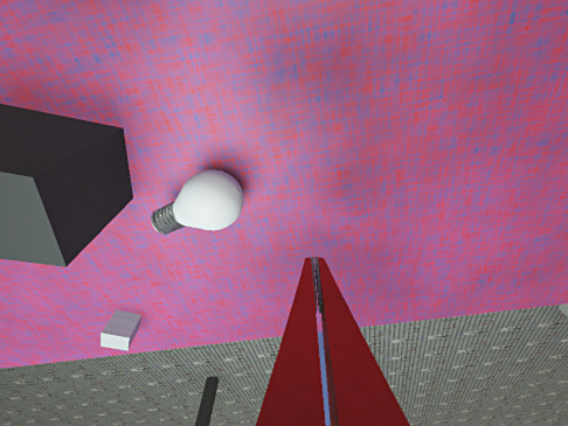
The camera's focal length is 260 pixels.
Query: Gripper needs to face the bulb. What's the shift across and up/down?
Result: left: 5.9 centimeters, up: 3.7 centimeters
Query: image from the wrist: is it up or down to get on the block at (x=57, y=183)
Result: up
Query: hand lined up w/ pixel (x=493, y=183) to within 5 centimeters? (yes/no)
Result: no
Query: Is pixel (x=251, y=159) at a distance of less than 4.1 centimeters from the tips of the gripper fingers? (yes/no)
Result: no
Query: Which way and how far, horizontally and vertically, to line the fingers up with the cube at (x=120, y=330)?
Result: left: 16.2 centimeters, down: 10.4 centimeters
